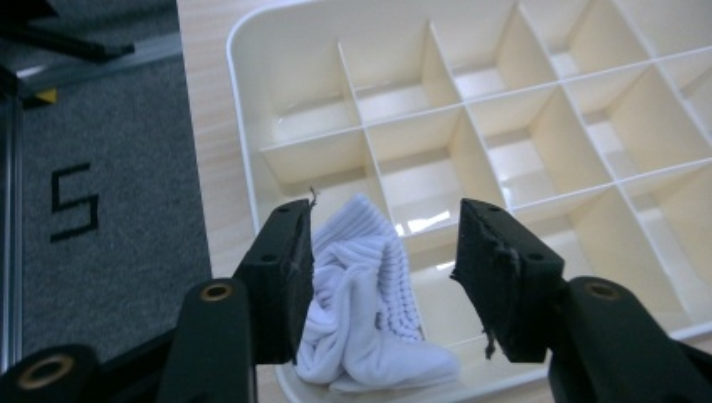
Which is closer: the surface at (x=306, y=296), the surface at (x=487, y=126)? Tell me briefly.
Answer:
Looks like the surface at (x=306, y=296).
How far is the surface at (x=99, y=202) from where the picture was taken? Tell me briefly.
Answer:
Close to 0.901m.
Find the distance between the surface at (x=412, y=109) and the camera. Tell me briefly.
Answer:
I'd estimate 0.255m.
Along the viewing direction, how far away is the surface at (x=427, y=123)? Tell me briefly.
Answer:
Approximately 0.211m.
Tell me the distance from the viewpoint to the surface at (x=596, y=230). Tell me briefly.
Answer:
Depth: 0.204m.
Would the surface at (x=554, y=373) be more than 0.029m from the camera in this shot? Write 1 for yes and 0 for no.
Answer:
1
